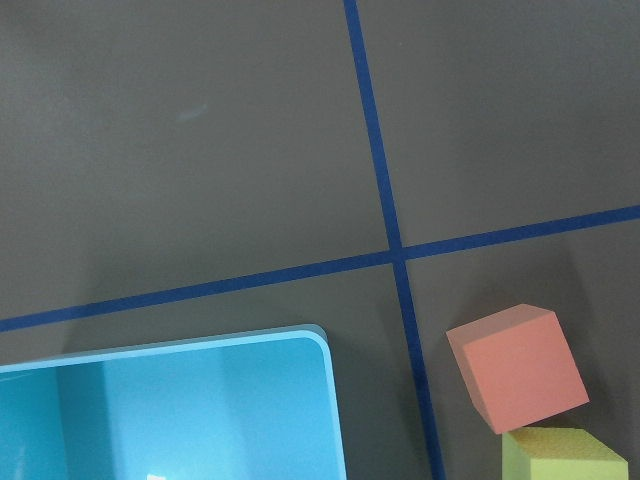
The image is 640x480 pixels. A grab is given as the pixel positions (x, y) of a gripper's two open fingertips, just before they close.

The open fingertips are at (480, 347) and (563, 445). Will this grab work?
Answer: No

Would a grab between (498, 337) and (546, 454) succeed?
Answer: No

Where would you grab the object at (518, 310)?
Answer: [[454, 395], [565, 329]]

